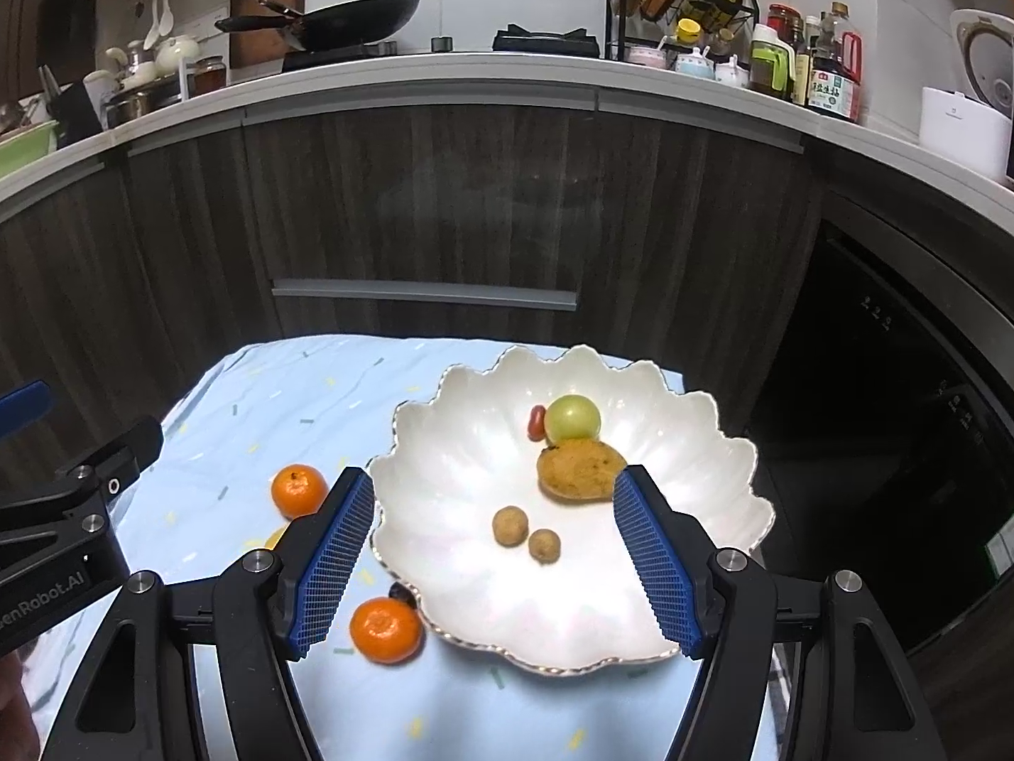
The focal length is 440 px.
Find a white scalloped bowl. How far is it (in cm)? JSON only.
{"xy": [460, 458], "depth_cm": 36.3}
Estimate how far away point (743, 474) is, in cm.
28.6
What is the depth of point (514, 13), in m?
0.889
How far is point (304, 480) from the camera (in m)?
0.313
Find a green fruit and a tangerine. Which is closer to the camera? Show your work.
Green fruit: pixel (571, 417), depth: about 35.9 cm
Tangerine: pixel (299, 490), depth: about 30.7 cm
Compare the depths: 30.7 < 35.9
Closer to the camera: tangerine
